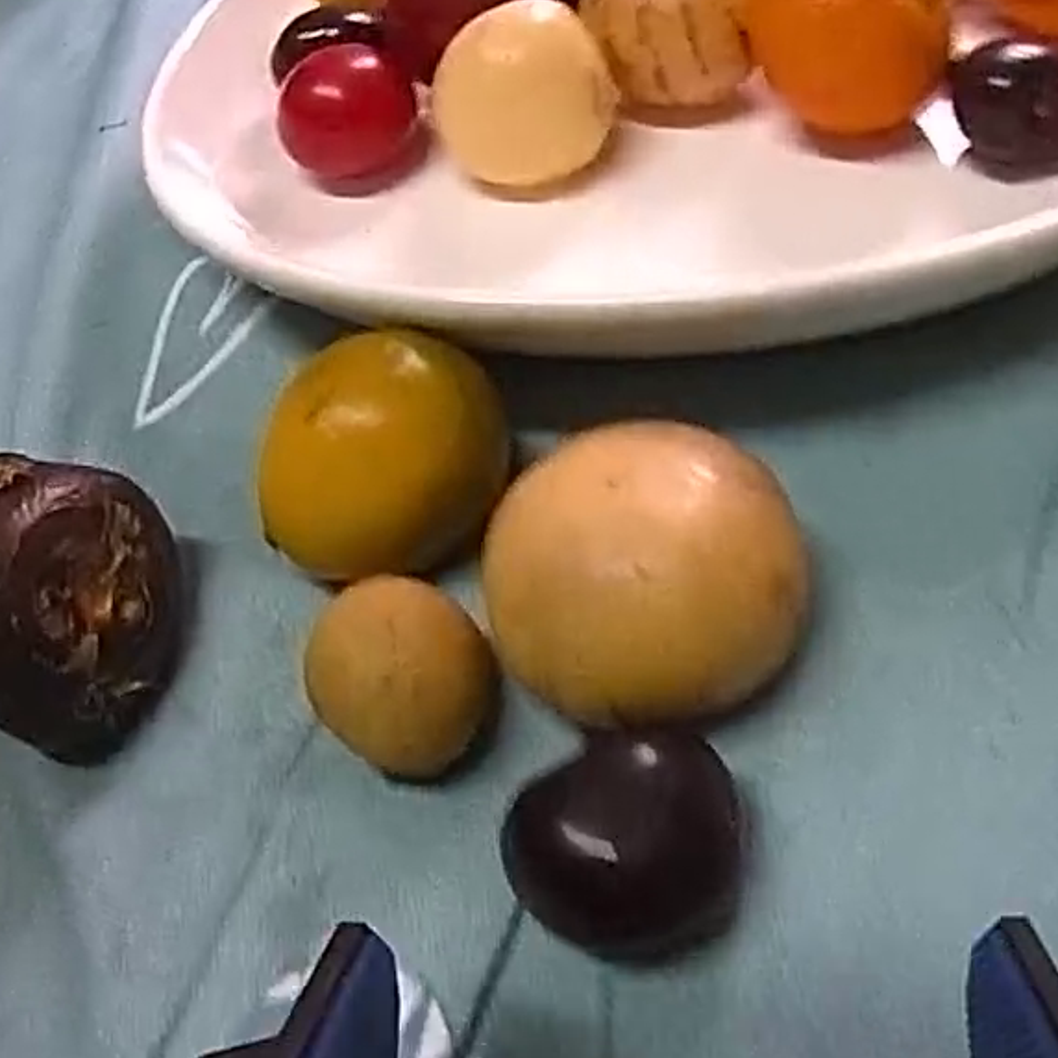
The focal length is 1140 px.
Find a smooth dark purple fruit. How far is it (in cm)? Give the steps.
Position in the image: (627, 846)
Edge pixels: (502, 846), (744, 846)
Size in pixels = 744 - 502 = 242 px
Real size: about 3.1 cm
Depth = focal length * real size / size in pixels = 1140 * 3.1 / 242 = 14.6 cm
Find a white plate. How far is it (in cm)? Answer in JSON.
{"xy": [709, 235], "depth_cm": 20.8}
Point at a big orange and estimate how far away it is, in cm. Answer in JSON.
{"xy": [844, 10], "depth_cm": 19.1}
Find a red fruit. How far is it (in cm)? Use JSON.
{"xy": [350, 110], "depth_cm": 21.4}
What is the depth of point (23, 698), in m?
0.156
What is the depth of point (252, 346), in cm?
21.5
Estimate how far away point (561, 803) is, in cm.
14.1
